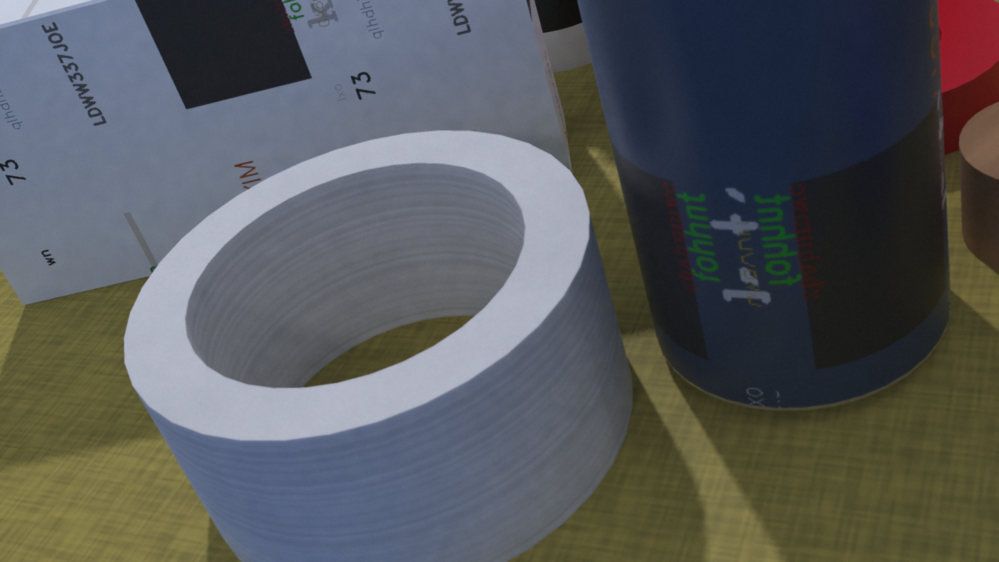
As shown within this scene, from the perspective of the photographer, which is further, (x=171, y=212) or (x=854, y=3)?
(x=171, y=212)

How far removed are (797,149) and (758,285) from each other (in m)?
0.03

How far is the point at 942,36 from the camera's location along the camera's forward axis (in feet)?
1.08

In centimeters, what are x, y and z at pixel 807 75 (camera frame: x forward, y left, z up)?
(21.0, -5.3, 3.5)

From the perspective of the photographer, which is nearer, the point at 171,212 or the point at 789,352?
the point at 789,352

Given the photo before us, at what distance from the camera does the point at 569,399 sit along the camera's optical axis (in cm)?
24.6

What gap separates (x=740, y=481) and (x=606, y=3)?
0.10 meters

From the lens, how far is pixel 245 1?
32.0 cm

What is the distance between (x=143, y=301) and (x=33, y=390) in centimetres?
9.0

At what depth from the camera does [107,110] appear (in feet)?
1.11

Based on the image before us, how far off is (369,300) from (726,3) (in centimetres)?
14.3

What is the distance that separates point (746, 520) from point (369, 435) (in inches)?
3.08

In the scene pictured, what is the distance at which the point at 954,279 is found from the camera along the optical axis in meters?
0.28

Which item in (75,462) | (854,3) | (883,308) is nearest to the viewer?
(854,3)

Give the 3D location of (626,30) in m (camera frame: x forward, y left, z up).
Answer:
(0.217, -0.022, 0.044)

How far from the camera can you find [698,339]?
10.17 inches

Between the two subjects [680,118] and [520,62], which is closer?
[680,118]

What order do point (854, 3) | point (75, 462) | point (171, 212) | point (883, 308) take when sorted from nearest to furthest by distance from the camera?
point (854, 3)
point (883, 308)
point (75, 462)
point (171, 212)

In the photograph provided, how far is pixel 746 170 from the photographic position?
22.3 cm

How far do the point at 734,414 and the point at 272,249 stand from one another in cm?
11.5

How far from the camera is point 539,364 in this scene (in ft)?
0.77

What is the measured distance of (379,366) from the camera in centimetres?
31.2

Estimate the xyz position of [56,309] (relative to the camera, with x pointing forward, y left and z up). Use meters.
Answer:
(0.373, 0.134, -0.009)
